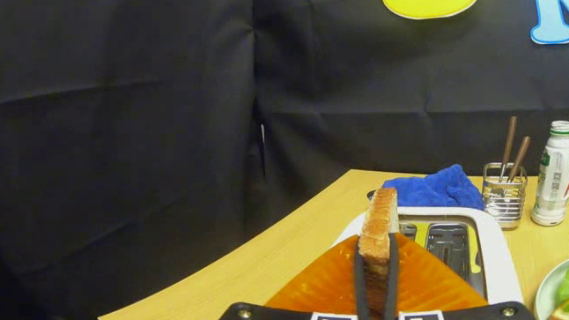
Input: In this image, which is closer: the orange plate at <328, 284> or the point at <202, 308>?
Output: orange plate at <328, 284>
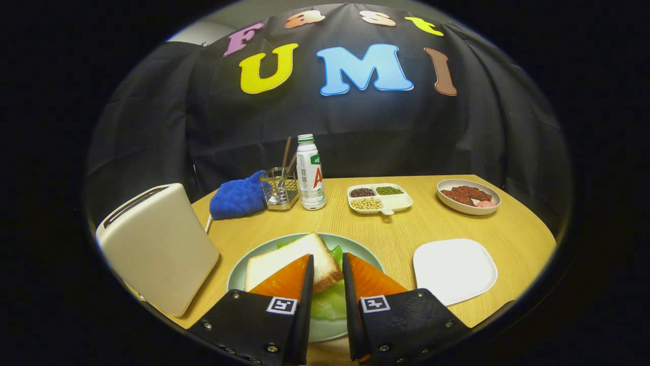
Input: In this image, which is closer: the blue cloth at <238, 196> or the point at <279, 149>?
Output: blue cloth at <238, 196>
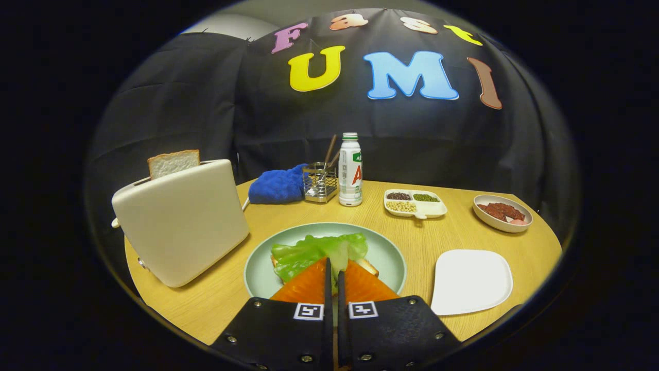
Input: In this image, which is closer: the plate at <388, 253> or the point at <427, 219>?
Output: plate at <388, 253>
